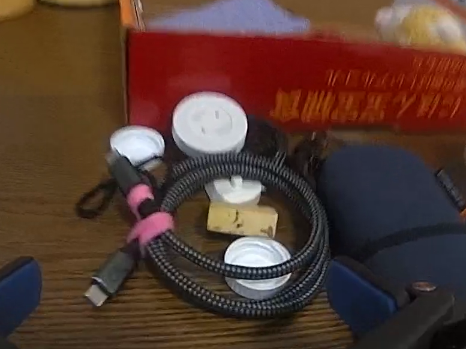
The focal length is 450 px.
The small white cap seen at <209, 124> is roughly 4.1 cm across.
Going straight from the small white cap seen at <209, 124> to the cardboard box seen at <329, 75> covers 8.3 cm.
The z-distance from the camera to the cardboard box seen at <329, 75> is 26.0 cm.
